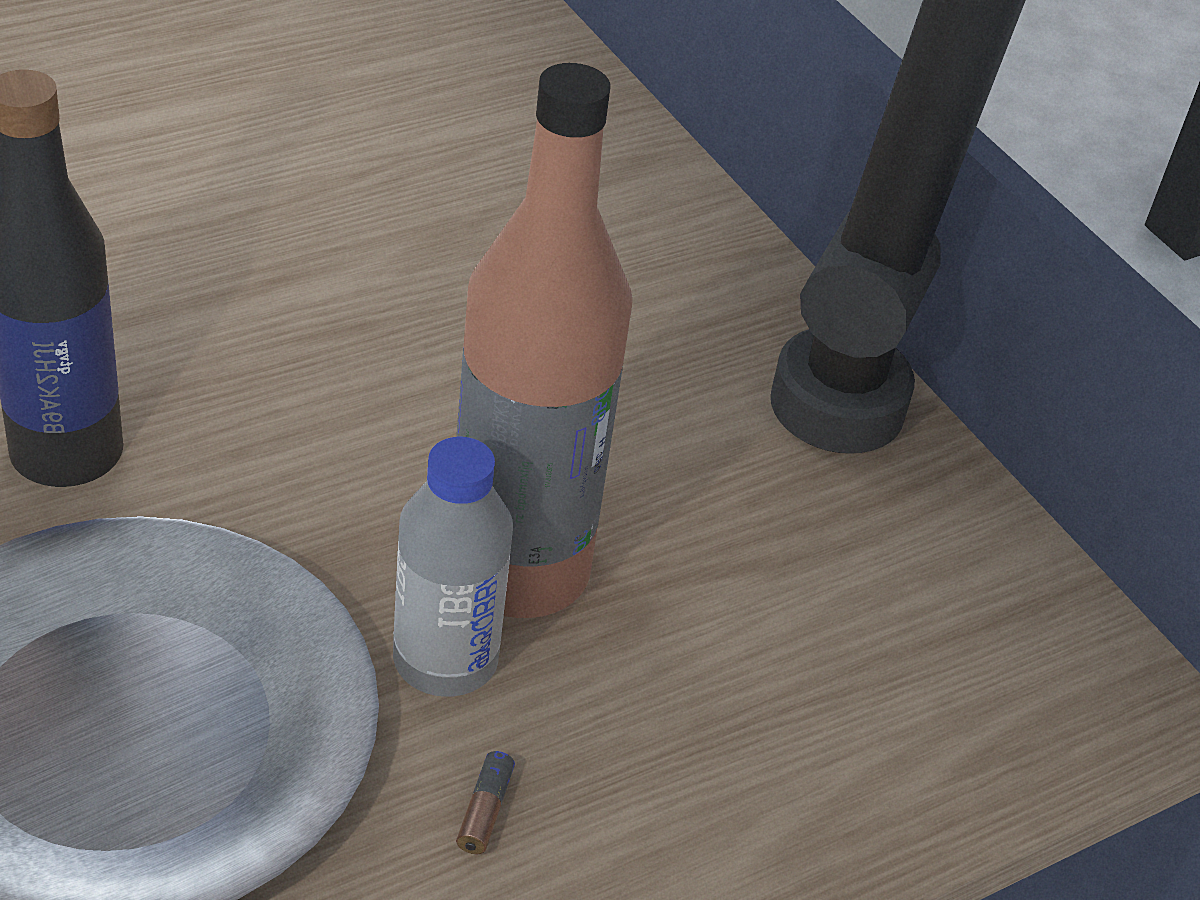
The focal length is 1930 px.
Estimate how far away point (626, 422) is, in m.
1.101
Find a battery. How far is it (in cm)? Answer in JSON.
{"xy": [485, 802], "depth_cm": 88.9}
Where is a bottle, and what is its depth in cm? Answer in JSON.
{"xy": [550, 349], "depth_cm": 85.9}
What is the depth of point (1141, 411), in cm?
99.3
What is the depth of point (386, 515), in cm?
103.0
